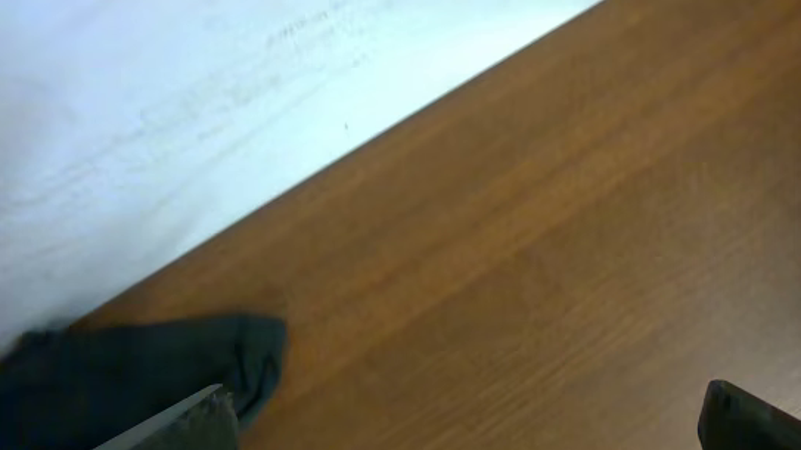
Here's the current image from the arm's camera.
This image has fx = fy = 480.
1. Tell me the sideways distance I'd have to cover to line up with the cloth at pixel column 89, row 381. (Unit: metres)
0.266 m left.
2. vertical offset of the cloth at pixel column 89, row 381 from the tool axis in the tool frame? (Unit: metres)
0.161 m down.
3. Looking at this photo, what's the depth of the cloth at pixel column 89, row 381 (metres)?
Approximately 0.329 m.
